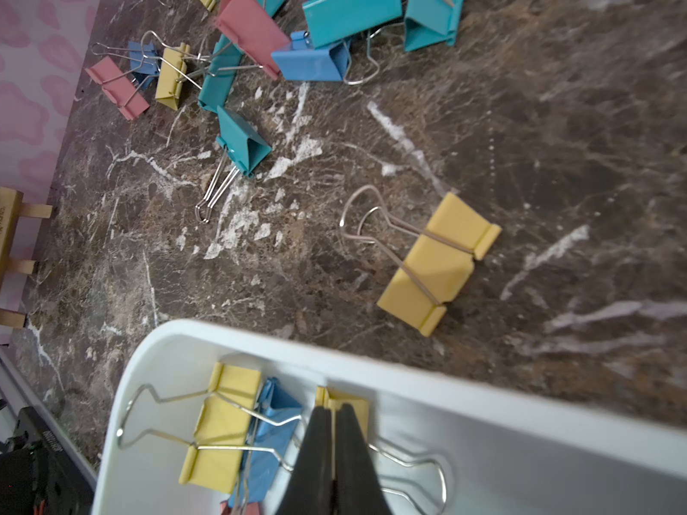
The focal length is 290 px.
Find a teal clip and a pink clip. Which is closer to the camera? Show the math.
Teal clip: pixel (430, 18), depth ~ 13.7 cm
Pink clip: pixel (106, 74), depth ~ 29.0 cm
Comparison: 13.7 < 29.0
Closer: teal clip
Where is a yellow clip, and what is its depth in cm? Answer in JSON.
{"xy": [169, 88], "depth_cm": 26.5}
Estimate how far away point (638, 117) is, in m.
0.10
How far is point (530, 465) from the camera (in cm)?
10.0
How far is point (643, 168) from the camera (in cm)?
9.9
